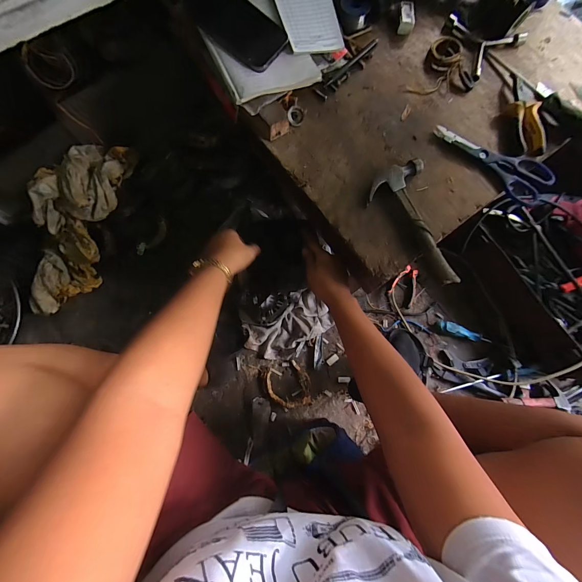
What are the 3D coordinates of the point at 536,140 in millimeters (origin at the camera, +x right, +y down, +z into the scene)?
(415, -254, 495)

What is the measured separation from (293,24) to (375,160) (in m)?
0.26

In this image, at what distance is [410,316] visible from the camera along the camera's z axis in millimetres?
776

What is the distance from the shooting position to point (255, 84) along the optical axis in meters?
0.45

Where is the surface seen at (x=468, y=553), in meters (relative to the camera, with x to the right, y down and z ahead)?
(0.129, 0.191, 0.213)

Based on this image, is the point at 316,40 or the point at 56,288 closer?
the point at 316,40

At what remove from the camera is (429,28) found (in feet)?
1.80

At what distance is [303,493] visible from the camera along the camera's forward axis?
17.06 inches

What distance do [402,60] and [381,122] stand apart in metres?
0.14

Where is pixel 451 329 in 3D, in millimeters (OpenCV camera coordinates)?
(401, 97, 732)

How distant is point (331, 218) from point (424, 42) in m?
0.40

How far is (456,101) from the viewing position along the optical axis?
1.708ft

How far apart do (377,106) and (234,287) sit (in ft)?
1.63

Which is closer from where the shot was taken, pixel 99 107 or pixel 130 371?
pixel 130 371

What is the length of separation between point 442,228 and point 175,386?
0.45 metres

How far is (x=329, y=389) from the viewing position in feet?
2.41

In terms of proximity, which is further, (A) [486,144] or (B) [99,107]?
(B) [99,107]

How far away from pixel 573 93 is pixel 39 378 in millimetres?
918

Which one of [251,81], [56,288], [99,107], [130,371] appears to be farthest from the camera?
[56,288]

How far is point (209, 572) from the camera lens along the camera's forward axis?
195 mm

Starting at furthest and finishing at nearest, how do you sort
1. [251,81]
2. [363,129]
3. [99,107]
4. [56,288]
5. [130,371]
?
[56,288] > [99,107] > [363,129] > [251,81] > [130,371]

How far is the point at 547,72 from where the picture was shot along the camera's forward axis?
0.53 metres

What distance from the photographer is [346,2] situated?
0.52 meters
